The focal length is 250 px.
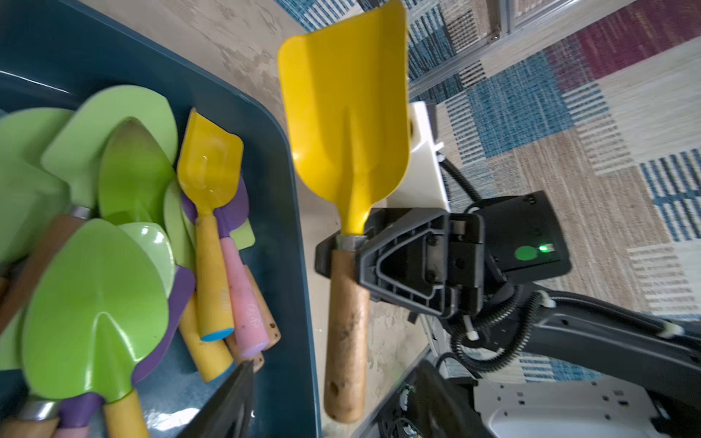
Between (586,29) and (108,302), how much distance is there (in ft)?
3.09

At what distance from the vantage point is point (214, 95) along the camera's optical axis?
0.731 feet

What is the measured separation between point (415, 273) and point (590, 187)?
66.2 cm

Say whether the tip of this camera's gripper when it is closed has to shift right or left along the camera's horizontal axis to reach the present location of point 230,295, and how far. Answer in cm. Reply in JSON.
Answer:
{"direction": "left", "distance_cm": 9.6}

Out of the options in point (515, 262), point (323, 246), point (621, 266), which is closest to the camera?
point (323, 246)

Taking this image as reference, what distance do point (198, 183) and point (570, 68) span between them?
2.685 feet

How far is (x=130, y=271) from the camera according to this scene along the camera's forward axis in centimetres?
17.1

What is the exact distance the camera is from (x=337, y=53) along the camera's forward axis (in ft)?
0.43

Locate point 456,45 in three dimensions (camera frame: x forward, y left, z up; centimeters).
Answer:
(70.4, -33.9, 45.3)

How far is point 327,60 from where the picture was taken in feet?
0.44

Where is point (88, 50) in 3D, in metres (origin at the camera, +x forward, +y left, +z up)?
(0.161, 0.166, 0.101)

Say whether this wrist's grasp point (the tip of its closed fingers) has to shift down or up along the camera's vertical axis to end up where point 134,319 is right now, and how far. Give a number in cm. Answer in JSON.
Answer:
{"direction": "down", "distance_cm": 2.1}

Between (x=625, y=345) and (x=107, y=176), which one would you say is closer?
(x=107, y=176)

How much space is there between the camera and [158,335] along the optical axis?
0.19 meters

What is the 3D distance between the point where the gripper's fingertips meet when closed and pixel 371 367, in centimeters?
38.8

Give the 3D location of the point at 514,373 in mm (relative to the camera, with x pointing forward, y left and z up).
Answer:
(620, -446, -383)

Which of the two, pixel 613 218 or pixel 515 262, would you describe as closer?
pixel 515 262

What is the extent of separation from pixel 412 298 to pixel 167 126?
0.799ft

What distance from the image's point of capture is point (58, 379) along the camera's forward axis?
0.14 metres

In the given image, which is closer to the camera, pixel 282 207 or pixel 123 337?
pixel 123 337

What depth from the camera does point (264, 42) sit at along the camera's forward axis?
0.40m

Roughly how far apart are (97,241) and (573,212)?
0.82m

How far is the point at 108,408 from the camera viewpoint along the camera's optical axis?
16.4 cm

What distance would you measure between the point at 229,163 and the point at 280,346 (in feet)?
0.62

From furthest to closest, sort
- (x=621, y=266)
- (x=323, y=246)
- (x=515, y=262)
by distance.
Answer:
1. (x=621, y=266)
2. (x=515, y=262)
3. (x=323, y=246)

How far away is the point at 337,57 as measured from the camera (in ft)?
0.44

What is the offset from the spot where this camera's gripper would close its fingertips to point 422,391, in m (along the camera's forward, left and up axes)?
(-0.010, -0.029, -0.008)
